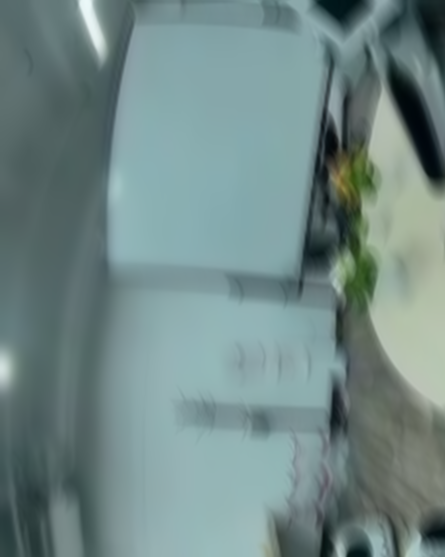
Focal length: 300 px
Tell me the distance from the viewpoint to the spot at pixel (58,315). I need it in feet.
10.7 ft

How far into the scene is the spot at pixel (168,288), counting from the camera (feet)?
11.0 ft

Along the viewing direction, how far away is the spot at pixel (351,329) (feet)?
8.9 ft

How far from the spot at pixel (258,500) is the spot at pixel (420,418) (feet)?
7.1 ft

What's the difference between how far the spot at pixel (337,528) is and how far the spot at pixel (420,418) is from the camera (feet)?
2.8 ft

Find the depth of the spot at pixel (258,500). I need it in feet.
8.4 ft

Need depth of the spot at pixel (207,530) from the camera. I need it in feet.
8.4 ft

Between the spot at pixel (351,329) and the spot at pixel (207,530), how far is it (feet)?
8.8 ft

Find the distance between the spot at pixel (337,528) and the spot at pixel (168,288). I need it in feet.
10.2 ft

